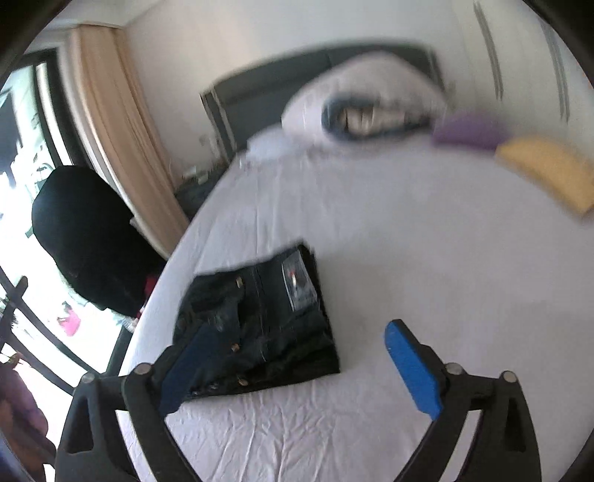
(1) does pixel (106, 228) sit closer to the lens than pixel (266, 108) does
Solution: yes
(2) Is it the case that pixel (327, 194) is closer to the camera than pixel (466, 241)?
Solution: no
(3) ok so pixel (351, 296) and pixel (138, 339), which one is further away from the camera in this shot
Reply in plain English.
Solution: Given pixel (351, 296) and pixel (138, 339), the farther one from the lens is pixel (138, 339).
(4) Report the depth value at pixel (178, 81). Use inches. Reply in plain English.
Solution: Pixel (178, 81) is at a depth of 59.7 in.
(5) Please compute the straight-line distance between pixel (266, 108) and pixel (466, 241). Use inches. Reply in plain English.
Solution: The vector from pixel (266, 108) to pixel (466, 241) has a length of 74.8 in.
